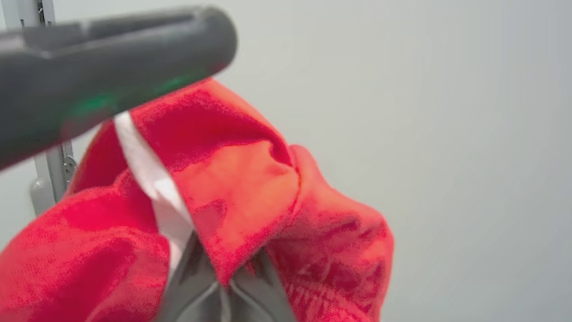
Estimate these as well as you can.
Relative to the camera, pixel (463, 61) sits at a depth of 0.513 m.
The Euclidean distance from pixel (392, 161) to pixel (524, 174) measures 0.154 m.
Pixel (460, 201) sits 0.571 m from the camera.
Measured from the camera, pixel (392, 161) is 0.576 m away.
As the crow flies, pixel (374, 186) to pixel (508, 250) is 0.194 m.
The range from the camera to pixel (508, 250) is 0.577 m.
The camera depth at pixel (524, 174) is 0.540 m.
Along the camera's viewing axis, pixel (429, 80) is 0.529 m out.
